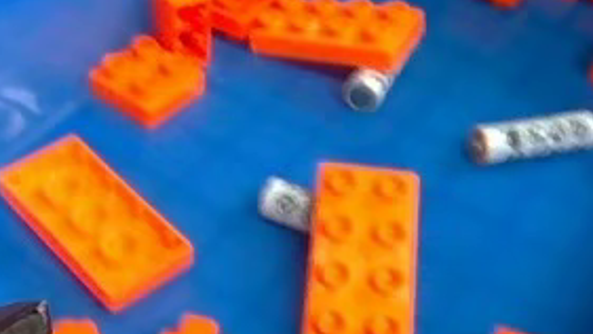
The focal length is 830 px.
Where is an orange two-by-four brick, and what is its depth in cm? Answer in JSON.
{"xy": [85, 212], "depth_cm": 25.5}
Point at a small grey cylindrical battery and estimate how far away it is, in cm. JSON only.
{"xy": [368, 85], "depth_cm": 29.9}
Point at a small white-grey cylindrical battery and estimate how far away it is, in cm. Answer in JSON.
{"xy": [564, 132], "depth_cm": 29.2}
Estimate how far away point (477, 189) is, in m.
0.288
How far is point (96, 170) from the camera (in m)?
0.265
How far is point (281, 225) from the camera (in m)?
0.272
